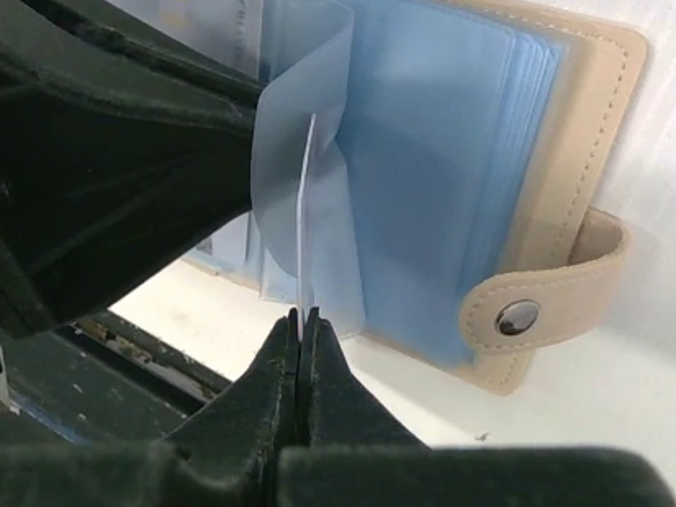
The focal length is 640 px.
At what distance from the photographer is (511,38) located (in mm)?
142

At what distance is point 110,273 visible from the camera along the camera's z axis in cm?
14.7

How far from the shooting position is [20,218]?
0.408ft

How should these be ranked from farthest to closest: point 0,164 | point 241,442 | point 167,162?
point 167,162 → point 0,164 → point 241,442

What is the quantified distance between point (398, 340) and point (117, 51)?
0.365ft

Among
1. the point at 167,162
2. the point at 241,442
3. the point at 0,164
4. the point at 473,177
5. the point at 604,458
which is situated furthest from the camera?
the point at 473,177

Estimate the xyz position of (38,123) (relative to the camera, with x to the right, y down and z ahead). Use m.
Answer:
(-0.053, -0.023, 0.112)

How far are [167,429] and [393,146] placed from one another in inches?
6.97

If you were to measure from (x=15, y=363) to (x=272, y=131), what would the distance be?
0.23m

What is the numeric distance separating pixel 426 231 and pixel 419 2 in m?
0.06

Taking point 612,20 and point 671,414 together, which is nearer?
point 612,20

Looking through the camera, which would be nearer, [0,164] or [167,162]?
[0,164]

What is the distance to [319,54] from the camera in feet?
0.50

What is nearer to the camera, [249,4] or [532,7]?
[532,7]

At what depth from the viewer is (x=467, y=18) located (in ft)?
0.47

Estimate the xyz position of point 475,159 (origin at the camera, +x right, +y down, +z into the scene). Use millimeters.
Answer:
(33, -23, 156)

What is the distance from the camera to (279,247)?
0.566 ft

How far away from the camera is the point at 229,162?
148 mm

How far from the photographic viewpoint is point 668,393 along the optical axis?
0.538 feet

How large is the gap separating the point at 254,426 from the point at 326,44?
100mm

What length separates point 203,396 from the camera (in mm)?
260

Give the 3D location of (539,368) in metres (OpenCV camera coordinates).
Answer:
(0.056, 0.032, 0.178)

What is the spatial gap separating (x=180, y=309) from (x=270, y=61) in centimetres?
10.9
